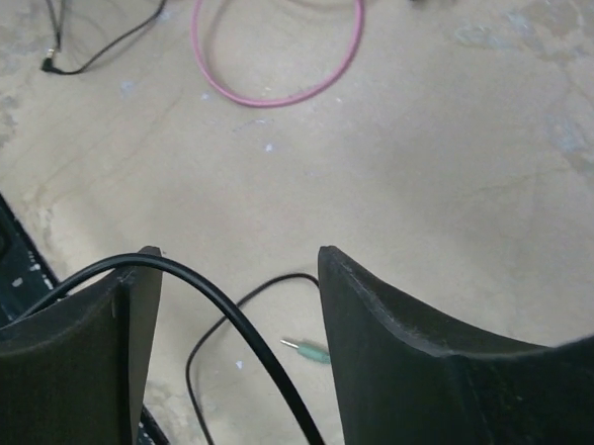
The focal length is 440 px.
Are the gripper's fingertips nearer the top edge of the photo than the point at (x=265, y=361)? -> yes
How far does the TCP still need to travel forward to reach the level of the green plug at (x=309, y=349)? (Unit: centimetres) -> 3.5 centimetres
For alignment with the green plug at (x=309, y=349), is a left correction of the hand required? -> no
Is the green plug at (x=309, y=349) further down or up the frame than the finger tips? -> down
